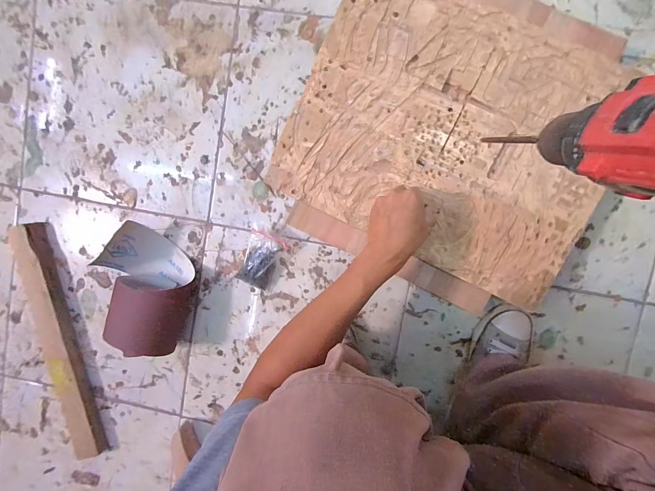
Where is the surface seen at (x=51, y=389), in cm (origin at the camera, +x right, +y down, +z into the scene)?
(-57.0, 29.7, 61.5)

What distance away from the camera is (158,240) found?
0.573m

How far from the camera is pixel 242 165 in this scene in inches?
22.18

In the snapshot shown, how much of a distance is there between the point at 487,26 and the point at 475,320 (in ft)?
1.581

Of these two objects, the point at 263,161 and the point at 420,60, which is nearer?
the point at 420,60

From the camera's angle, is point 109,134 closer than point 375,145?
No

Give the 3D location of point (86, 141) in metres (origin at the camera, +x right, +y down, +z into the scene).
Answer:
(-0.473, -0.204, 0.585)

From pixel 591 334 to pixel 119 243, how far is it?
862 mm

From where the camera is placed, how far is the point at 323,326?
0.364 meters

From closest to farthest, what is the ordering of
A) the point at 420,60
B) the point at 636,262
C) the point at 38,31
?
the point at 420,60 → the point at 636,262 → the point at 38,31

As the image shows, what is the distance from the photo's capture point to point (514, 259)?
477 mm

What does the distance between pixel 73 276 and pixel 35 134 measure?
29.0cm

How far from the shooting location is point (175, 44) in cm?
55.9

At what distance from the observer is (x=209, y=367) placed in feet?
1.951

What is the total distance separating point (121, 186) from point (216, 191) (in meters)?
0.195

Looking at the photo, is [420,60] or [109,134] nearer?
[420,60]

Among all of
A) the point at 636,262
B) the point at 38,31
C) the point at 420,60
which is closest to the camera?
the point at 420,60

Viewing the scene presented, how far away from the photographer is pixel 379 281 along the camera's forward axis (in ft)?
1.263

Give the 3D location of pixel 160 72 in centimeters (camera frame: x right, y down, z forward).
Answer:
(-31.7, -32.9, 56.5)

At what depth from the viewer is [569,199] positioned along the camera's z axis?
464mm

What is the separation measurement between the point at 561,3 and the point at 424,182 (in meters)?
0.380

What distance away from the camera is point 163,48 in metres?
0.559

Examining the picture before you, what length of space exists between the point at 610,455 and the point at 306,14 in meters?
0.711
